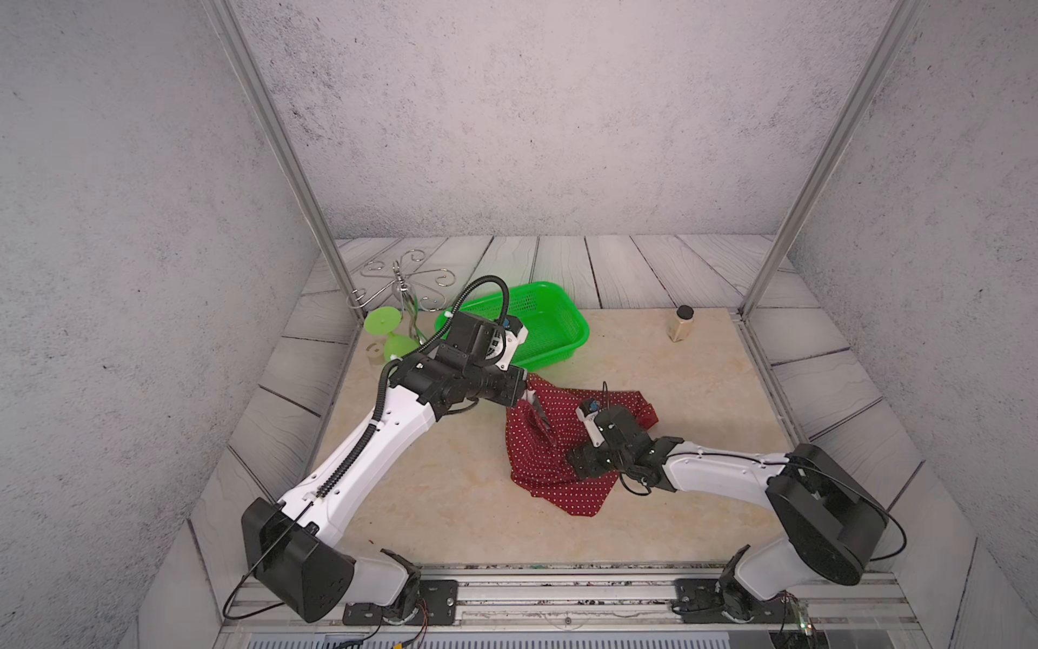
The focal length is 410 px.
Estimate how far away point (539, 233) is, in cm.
107.8
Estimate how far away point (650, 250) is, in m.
1.12
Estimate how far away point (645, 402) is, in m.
1.00
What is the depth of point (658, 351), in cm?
113.6
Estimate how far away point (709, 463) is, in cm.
57.4
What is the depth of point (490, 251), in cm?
111.9
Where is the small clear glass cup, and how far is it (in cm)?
(376, 355), 99.9 cm
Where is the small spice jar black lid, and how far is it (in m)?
(678, 332), 1.124 m
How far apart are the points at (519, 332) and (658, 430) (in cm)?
48.1
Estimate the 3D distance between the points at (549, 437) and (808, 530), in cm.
46.9
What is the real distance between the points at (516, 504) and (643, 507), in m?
0.27
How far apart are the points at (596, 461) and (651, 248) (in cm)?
61.3
